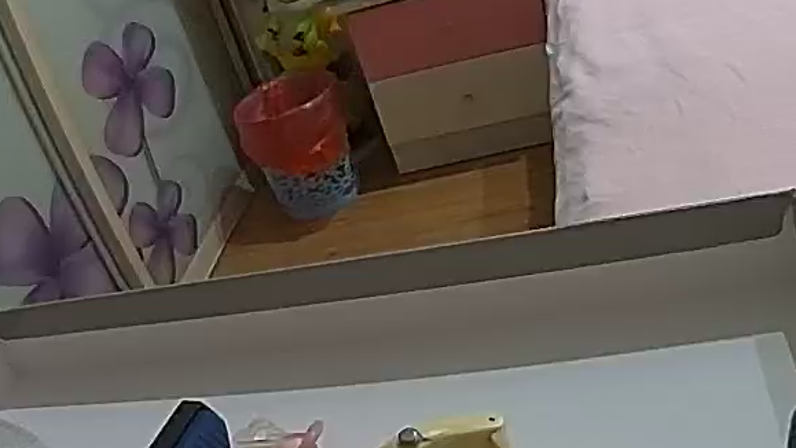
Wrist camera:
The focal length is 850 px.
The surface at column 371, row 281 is 24 mm above the table.
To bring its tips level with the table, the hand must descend 81 mm.
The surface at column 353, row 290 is 23 mm above the table.
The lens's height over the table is 173 mm.
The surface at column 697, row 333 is 0 mm above the table.
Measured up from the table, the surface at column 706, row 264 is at 16 mm.
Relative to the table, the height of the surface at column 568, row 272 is 19 mm.
